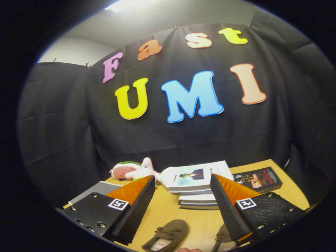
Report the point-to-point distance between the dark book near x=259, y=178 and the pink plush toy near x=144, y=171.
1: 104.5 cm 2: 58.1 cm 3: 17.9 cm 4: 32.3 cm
2
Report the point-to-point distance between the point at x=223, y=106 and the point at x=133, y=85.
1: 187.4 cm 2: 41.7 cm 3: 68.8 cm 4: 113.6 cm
3
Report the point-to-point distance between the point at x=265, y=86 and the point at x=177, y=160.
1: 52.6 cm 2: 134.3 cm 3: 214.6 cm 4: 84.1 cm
4
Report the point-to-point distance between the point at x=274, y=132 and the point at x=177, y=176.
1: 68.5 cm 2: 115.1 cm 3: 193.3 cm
1
